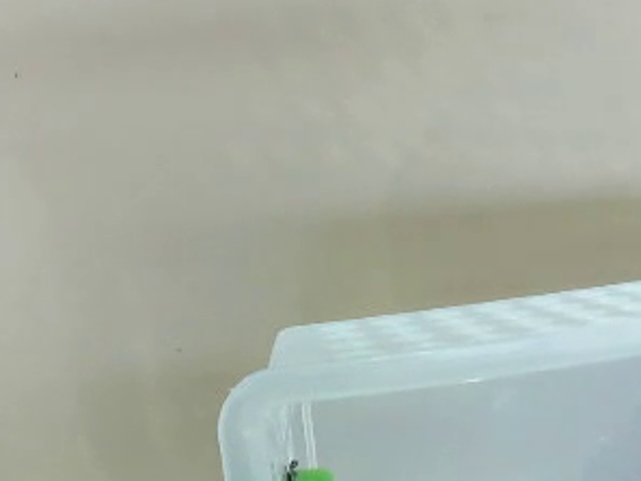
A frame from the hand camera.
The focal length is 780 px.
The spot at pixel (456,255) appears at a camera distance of 8.2 in.
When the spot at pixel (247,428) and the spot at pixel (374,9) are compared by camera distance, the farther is the spot at pixel (374,9).
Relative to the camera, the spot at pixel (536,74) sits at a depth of 7.9 in.
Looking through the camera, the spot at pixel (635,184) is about 8.0 in away.
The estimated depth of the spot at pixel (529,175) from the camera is 8.0 in.
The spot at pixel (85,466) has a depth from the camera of 8.5 in.
